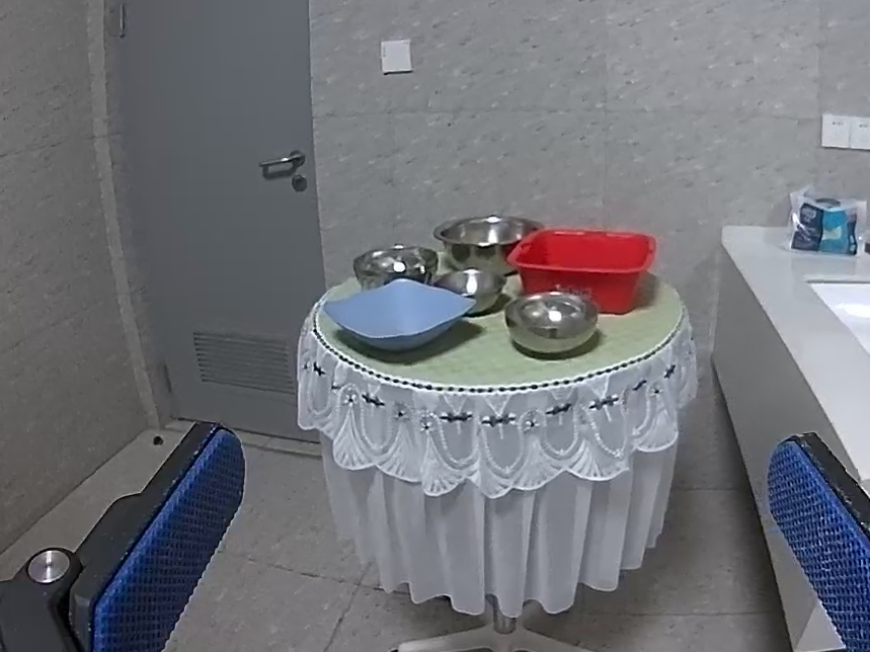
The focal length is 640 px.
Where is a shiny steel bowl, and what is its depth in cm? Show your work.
Pixel: (554, 320)
Opposite edges: (506, 322), (596, 322)
Apparent span = 596 - 506 = 90 px
Physical span: about 11.5 cm
Distance from the camera = focal length * physical span / apparent span = 640 * 11.5 / 90 = 81.8 cm
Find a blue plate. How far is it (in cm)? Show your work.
Pixel: (402, 315)
Opposite edges: (350, 333), (459, 294)
Apparent span = sqrt((459 - 350)^2 + (333 - 294)^2) = 116 px
Physical span: about 16.3 cm
Distance from the camera = focal length * physical span / apparent span = 640 * 16.3 / 116 = 89.9 cm
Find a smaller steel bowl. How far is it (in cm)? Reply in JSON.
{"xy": [476, 282], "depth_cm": 96.8}
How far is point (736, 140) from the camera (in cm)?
160.3
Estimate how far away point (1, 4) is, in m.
1.389
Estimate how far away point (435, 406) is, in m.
0.782
